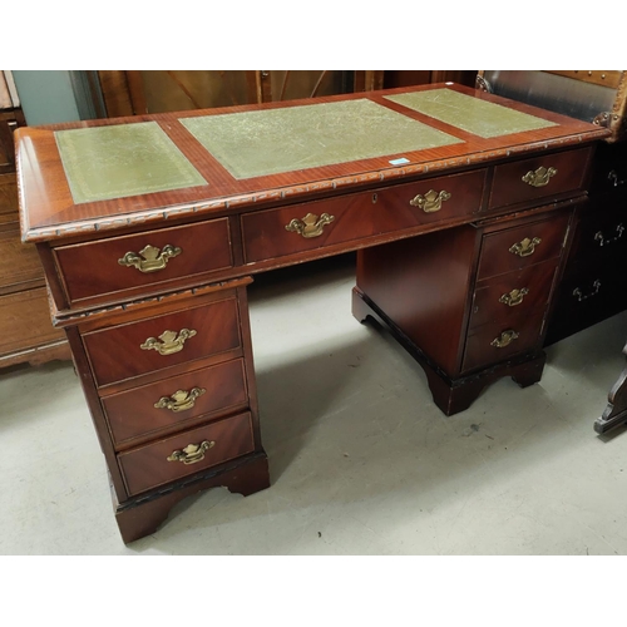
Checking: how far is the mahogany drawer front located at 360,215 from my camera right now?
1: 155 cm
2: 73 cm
1

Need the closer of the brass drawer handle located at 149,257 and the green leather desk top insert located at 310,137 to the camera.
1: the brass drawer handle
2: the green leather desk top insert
1

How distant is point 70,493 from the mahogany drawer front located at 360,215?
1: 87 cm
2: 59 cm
1

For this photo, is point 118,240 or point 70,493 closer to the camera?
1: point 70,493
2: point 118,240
2

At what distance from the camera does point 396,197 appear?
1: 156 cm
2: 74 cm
1

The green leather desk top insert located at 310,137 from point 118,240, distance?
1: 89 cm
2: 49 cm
2

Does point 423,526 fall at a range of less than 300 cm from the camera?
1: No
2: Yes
2

